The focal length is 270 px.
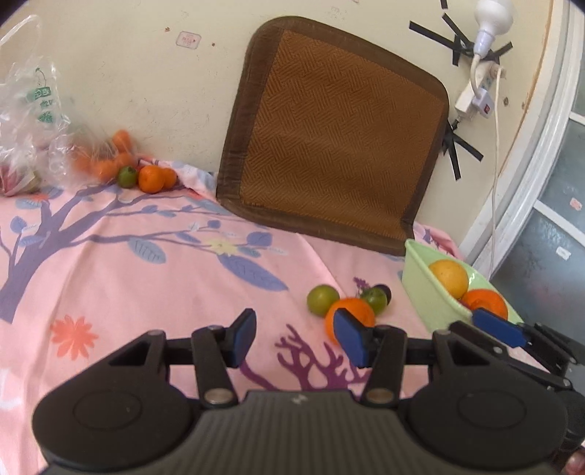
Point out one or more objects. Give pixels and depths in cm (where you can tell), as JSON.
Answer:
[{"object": "cream wall", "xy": [146, 73], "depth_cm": 28.9}, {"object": "brown woven mat", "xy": [329, 135], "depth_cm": 40.7}, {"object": "white power strip", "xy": [465, 102], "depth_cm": 39.9}, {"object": "lamp bulb", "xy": [491, 18]}, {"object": "pink floral sheet", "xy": [109, 277], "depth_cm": 16.5}, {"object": "clear plastic bag", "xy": [29, 121]}]

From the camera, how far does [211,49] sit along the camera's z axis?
29.9 centimetres

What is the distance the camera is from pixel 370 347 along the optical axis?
0.333ft

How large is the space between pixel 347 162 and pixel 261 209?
6.70 inches

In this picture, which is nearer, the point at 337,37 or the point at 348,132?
the point at 337,37

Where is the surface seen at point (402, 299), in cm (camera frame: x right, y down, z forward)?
(12.9, 6.0, 31.9)

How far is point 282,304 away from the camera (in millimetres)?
226

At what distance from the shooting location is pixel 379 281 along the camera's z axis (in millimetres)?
336

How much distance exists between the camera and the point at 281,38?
0.993ft

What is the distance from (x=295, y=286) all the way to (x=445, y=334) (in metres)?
0.178

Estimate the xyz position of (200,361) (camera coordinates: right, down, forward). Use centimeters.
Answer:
(-3.0, 3.4, 7.5)

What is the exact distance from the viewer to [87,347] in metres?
0.114

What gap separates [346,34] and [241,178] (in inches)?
11.55

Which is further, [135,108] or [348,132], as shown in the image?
[348,132]

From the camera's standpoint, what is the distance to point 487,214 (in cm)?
59.8

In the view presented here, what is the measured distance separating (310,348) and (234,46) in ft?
1.311

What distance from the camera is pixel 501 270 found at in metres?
0.558
